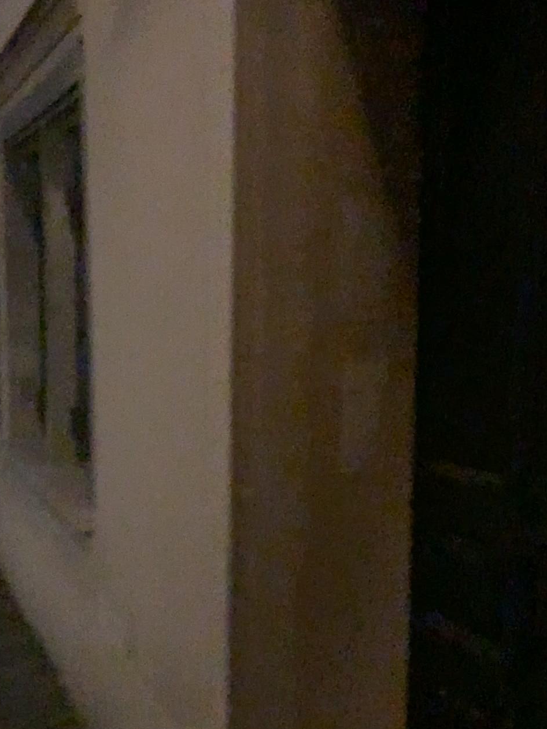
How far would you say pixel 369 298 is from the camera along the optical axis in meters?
1.65

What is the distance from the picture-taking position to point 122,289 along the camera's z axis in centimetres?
260

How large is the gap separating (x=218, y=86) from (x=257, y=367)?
59 centimetres

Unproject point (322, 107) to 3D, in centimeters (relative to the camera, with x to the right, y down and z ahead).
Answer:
(8, -44, 158)

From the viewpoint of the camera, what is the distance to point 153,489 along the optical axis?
2.22 meters

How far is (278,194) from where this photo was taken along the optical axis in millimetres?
1659

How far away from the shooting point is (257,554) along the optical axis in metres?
1.78

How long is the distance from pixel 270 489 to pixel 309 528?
128mm

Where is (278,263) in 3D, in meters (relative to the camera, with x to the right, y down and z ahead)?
(0.01, -0.18, 1.67)

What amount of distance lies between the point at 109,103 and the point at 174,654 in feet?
4.93

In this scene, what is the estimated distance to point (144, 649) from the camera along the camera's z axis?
224 cm

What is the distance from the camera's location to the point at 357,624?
172 cm

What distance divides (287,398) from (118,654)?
1.39m

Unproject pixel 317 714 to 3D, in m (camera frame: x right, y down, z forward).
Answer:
(0.08, 0.63, 1.67)

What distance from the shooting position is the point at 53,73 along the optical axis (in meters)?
3.28

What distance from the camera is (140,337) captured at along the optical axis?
2.40 metres
